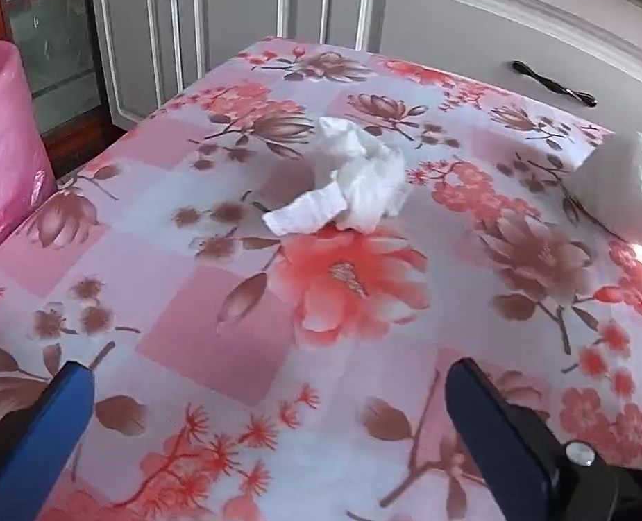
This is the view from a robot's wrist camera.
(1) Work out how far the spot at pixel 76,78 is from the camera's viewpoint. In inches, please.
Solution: I'd estimate 46.5 inches.
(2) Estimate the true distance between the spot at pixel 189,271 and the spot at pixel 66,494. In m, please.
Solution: Estimated: 0.114 metres.
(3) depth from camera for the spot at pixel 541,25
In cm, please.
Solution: 45.2 centimetres or so.
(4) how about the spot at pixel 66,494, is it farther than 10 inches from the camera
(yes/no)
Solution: no
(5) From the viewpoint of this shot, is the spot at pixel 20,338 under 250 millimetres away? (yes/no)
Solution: yes
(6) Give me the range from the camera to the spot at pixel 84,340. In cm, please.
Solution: Estimated at 15.9 centimetres.
